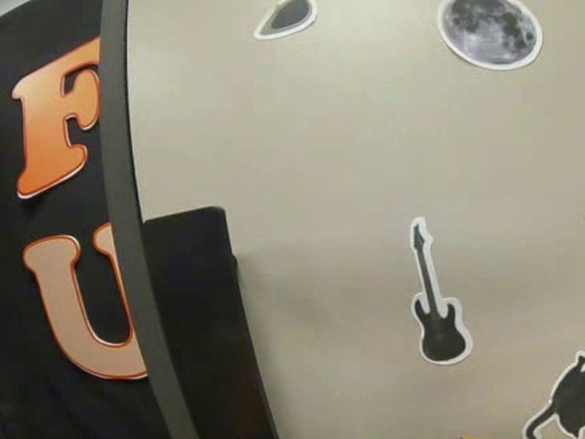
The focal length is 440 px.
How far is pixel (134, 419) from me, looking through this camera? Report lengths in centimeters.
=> ~73.6 cm
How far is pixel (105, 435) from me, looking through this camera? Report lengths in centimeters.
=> ~73.6 cm
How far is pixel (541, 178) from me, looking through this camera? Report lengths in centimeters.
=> ~16.6 cm
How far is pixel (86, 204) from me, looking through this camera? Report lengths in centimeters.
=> ~80.2 cm
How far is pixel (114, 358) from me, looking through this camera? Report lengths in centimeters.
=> ~76.1 cm
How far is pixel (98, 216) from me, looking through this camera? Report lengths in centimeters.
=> ~79.7 cm
